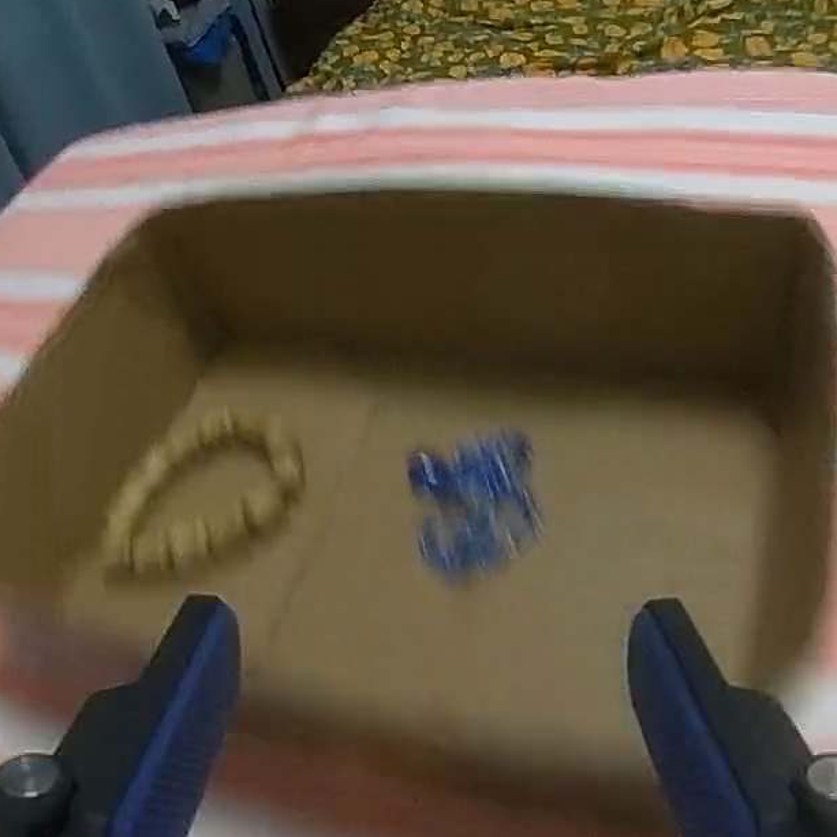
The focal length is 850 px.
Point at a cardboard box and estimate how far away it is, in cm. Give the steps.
Location: (661, 347)
Edges: (358, 751), (418, 191)
Size in pixels = sqrt((418 - 358)**2 + (751 - 191)**2) = 563 px
True size ~ 19.5 cm
Distance from the camera = focal length * true size / size in pixels = 850 * 19.5 / 563 = 29.4 cm
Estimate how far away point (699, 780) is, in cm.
7.6
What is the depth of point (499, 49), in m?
1.279
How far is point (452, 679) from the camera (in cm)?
26.0
